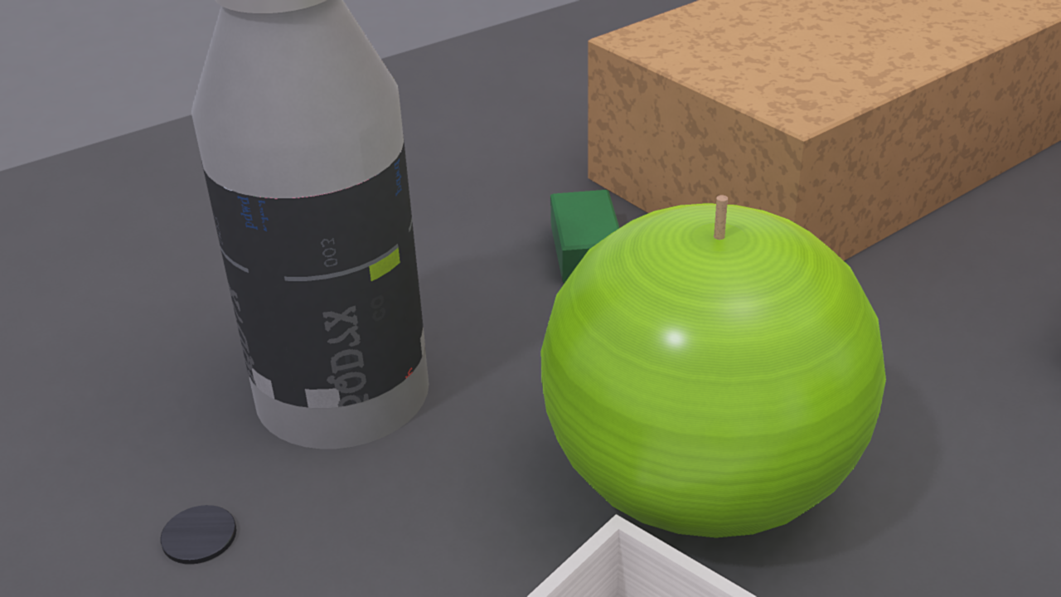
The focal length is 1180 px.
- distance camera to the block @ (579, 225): 15.3 inches
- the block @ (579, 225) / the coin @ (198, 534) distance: 6.3 inches
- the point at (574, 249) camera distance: 14.9 inches
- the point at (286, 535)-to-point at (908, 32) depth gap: 4.1 inches
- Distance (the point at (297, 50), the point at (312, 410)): 4.0 inches
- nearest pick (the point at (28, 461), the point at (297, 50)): The point at (297, 50)
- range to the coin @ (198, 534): 11.8 inches
